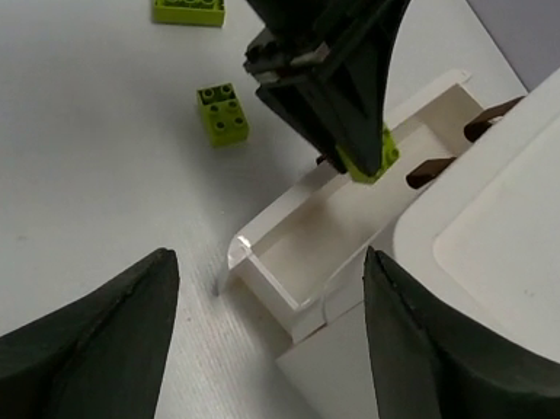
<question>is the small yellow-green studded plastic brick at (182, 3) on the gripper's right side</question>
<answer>no</answer>
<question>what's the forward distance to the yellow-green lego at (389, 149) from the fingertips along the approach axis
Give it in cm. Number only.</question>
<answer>18.4</answer>
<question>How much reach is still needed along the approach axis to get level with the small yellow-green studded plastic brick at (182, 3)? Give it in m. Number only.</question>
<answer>0.383</answer>
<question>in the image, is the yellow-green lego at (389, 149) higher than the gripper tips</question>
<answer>yes</answer>
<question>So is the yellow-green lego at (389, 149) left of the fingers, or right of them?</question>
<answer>right</answer>
